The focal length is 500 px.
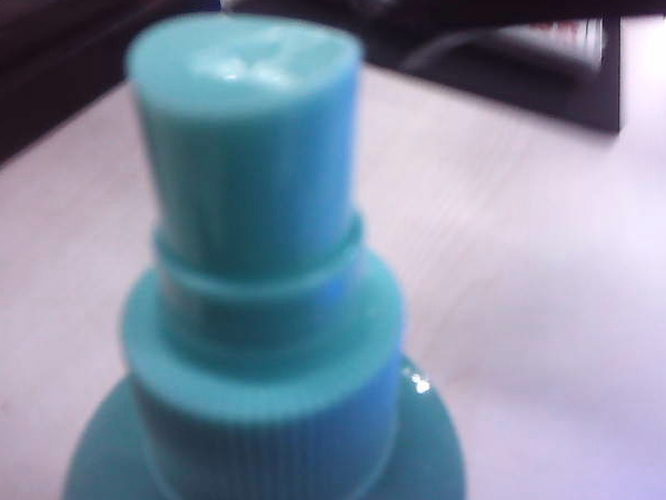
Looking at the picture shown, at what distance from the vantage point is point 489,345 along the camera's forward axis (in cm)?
19.1

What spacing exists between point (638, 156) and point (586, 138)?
3.0 cm

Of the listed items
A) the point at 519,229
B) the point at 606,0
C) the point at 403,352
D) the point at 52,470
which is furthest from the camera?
the point at 519,229

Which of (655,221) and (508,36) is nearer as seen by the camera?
(655,221)

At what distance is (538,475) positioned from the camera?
161mm

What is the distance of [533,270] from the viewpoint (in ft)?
0.72

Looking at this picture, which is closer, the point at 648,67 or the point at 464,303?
the point at 464,303

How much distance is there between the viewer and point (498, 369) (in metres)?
0.18

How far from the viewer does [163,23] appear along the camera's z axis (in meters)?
0.29

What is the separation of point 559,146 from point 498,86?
0.197 ft

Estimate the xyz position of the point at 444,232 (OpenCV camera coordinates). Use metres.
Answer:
(0.051, -0.008, 0.229)

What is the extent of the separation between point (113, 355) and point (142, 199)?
0.245 ft

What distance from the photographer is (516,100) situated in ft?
1.01

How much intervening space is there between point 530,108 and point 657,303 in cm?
14.3

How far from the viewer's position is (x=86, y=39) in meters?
0.25

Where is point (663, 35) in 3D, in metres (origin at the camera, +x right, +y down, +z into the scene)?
(0.269, -0.175, 0.405)

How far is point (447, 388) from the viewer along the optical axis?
177mm
